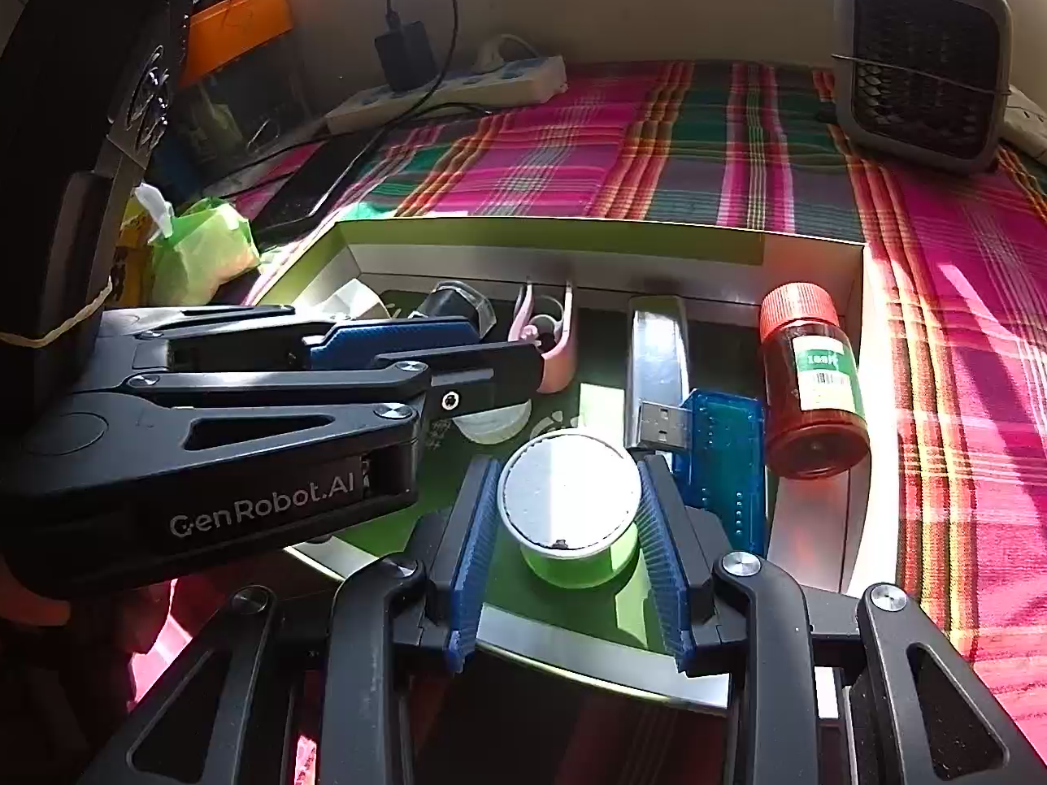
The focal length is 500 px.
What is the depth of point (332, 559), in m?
0.113
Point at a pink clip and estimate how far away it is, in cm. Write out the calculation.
Pixel: (558, 362)
Endpoints: (508, 338), (575, 337)
Apparent span = √((575 − 508)² + (338 − 337)²) = 67 px
Actual span ≈ 2.3 cm
Depth = focal length × actual span ÷ apparent span = 500 × 2.3 ÷ 67 = 17.2 cm
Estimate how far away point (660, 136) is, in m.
0.306
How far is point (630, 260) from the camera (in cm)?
18.7
